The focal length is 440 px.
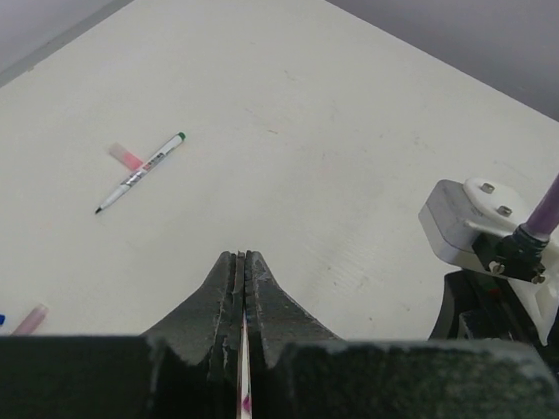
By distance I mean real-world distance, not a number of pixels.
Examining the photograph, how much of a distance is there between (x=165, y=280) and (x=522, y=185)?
1.488ft

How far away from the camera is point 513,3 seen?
2.012ft

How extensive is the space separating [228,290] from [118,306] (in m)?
0.317

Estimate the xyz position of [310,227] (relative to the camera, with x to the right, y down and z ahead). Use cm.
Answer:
(3.2, 1.9, 47.0)

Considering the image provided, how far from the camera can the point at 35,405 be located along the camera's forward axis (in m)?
0.030

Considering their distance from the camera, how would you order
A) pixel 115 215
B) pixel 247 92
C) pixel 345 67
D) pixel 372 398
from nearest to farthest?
pixel 372 398, pixel 115 215, pixel 247 92, pixel 345 67

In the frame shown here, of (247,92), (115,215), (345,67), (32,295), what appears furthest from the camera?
(345,67)

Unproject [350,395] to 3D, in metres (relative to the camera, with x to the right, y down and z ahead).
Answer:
(0.005, 0.013, 0.032)

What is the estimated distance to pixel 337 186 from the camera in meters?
0.505

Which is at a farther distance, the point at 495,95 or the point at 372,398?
the point at 495,95

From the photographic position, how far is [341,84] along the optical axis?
23.43 inches

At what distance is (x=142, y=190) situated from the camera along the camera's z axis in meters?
0.451

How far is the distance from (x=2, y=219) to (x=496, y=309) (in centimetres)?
42.0

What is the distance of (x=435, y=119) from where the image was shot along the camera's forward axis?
59.5 cm

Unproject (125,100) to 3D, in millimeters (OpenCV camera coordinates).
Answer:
(-184, -130, 506)

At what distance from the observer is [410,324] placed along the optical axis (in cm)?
43.6

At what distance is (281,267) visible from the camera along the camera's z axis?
1.441 feet

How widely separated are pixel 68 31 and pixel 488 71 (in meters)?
0.616

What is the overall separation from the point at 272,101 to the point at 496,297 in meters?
0.391

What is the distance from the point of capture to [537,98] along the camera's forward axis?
68.6 centimetres

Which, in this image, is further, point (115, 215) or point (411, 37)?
point (411, 37)

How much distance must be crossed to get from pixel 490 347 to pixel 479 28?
0.731 m

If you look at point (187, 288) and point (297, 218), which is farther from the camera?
point (297, 218)
